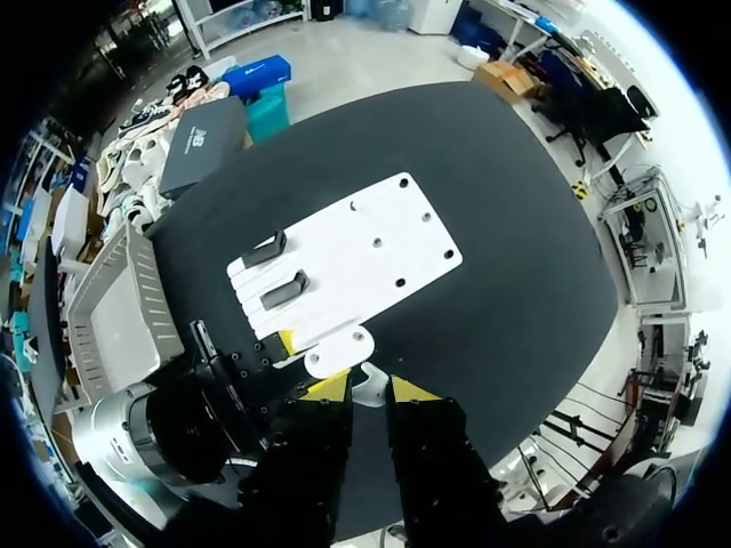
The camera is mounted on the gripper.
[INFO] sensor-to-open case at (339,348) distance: 0.158 m.
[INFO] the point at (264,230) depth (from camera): 0.314 m.
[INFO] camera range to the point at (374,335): 0.312 m.
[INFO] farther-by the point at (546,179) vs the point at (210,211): 0.057 m.
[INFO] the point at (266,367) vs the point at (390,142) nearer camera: The point at (266,367).
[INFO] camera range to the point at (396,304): 0.317 m.
